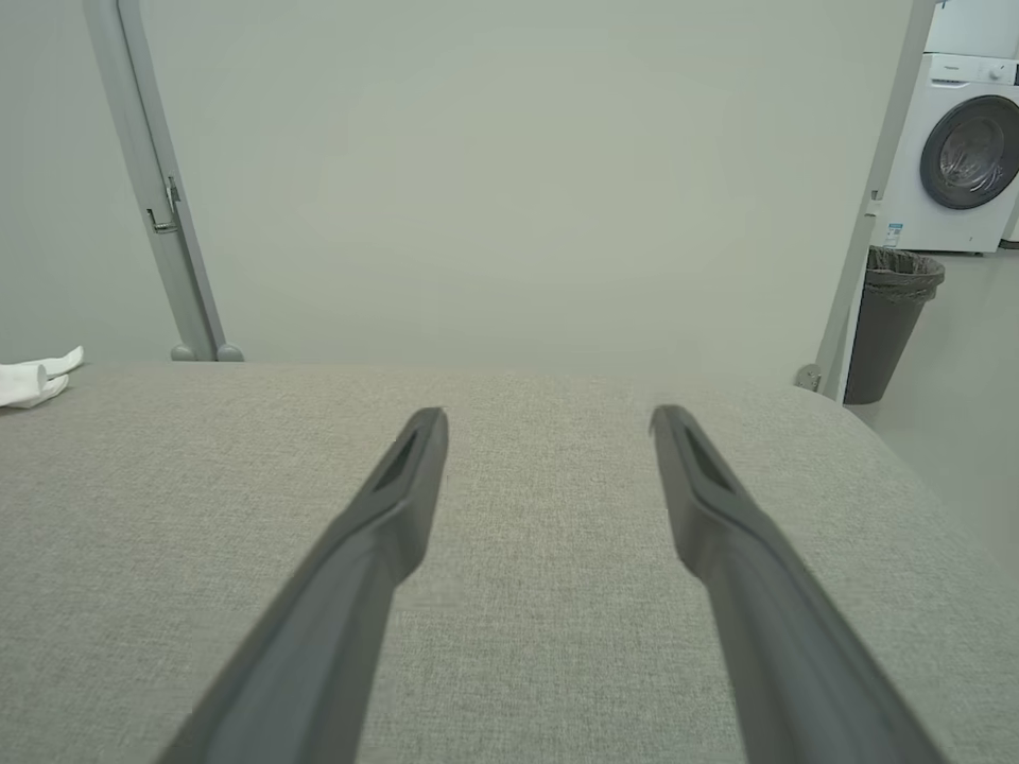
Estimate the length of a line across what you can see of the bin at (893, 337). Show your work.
Physical size ≈ 32.9 cm
Endpoints: (884, 391), (908, 252)
Apparent size = sqrt((908 - 884)^2 + (391 - 252)^2) = 141 px
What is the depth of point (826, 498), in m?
0.328
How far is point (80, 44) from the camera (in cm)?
61.9
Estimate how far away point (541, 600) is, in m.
0.250
